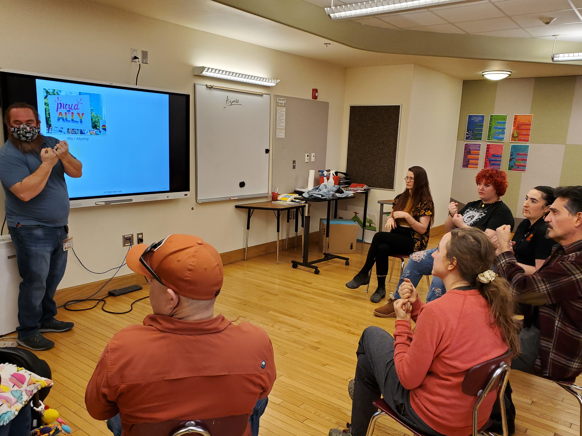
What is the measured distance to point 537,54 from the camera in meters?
5.42

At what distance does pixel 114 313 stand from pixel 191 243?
2700mm

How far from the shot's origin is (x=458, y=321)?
1.41 metres

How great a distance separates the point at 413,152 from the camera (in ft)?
20.2

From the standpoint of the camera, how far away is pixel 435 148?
6.69 meters

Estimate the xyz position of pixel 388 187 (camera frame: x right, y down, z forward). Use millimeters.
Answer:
(1390, -442, 6147)

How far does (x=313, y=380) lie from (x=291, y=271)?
2.24m

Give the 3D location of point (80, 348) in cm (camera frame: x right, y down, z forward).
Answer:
(-141, 88, 288)

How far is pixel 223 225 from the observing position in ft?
16.0

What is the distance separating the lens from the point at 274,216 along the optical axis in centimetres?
555

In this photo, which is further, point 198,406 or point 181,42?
point 181,42

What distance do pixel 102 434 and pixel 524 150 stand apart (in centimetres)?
691

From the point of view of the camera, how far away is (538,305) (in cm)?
191

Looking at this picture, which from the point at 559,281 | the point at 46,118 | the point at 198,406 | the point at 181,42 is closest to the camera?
the point at 198,406

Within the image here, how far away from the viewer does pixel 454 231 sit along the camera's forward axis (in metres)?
1.63

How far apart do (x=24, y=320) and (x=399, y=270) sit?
12.2 ft

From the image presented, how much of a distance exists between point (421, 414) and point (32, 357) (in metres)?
1.58

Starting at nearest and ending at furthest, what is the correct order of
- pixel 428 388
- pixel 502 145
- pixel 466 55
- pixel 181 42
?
pixel 428 388, pixel 181 42, pixel 466 55, pixel 502 145

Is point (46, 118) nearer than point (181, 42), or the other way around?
point (46, 118)

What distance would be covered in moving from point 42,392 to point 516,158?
7.06 m

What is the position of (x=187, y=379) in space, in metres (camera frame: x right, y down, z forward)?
(-0.26, 0.40, 1.07)

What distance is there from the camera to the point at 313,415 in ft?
7.52

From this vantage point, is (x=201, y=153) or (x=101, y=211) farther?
(x=201, y=153)
